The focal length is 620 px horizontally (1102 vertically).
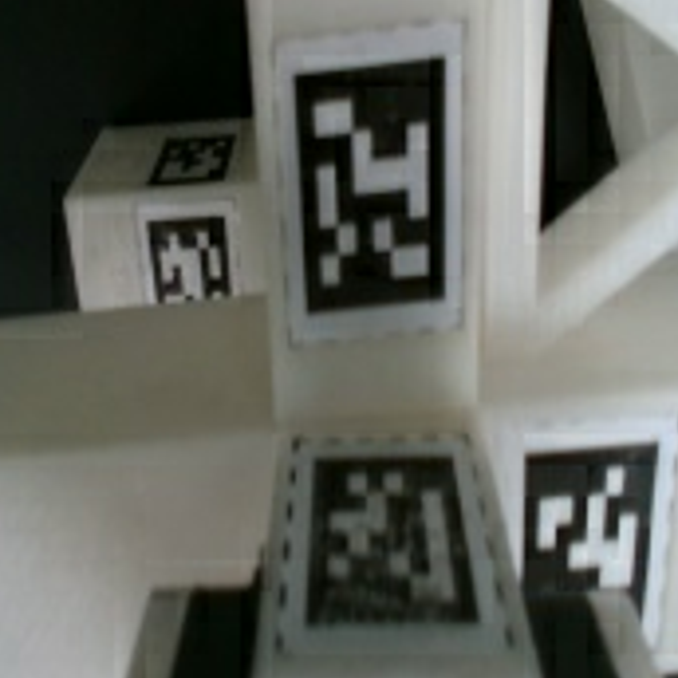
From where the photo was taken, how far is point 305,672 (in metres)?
0.06

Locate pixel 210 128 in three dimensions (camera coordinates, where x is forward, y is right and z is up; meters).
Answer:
(0.185, -0.038, 0.036)

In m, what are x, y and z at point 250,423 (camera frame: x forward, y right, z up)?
(0.094, -0.013, -0.007)

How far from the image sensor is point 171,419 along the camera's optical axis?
0.10 meters

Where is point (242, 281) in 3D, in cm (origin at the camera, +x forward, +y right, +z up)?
(17.0, -2.6, 0.9)

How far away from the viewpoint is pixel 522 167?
8.7 centimetres

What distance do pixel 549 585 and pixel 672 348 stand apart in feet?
0.09

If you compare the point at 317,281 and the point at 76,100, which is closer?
the point at 317,281

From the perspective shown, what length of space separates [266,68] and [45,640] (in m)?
0.06

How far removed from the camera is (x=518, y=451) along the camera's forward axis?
0.09 m

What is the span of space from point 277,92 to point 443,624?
4.3 centimetres

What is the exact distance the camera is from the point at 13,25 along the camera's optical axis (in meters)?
0.18

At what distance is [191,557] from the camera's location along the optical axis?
0.321ft

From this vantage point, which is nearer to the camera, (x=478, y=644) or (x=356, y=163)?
(x=478, y=644)

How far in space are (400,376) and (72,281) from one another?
0.14m

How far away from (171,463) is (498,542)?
49mm

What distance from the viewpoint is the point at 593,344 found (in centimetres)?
9.5

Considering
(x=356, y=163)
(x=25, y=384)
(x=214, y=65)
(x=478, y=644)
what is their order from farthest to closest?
(x=214, y=65)
(x=25, y=384)
(x=356, y=163)
(x=478, y=644)

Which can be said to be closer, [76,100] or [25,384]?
[25,384]

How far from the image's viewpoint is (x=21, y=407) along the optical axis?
100 millimetres

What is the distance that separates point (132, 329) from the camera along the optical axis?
0.11 m

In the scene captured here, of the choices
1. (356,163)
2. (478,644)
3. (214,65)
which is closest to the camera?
(478,644)
